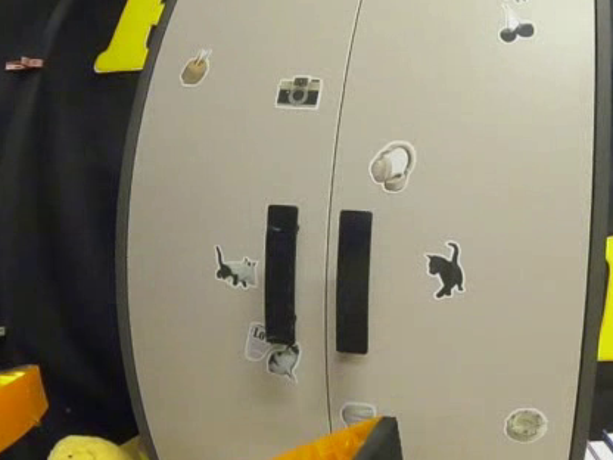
The point at (445, 298) and the point at (125, 261) differ in depth, and the closer of them is the point at (445, 298).
The camera is separated from the point at (230, 246) by 19 inches.
From the viewpoint of this photo, the point at (235, 338) is 19 inches away.
Relative to the camera, the point at (167, 16) sits at a depth of 21 inches.
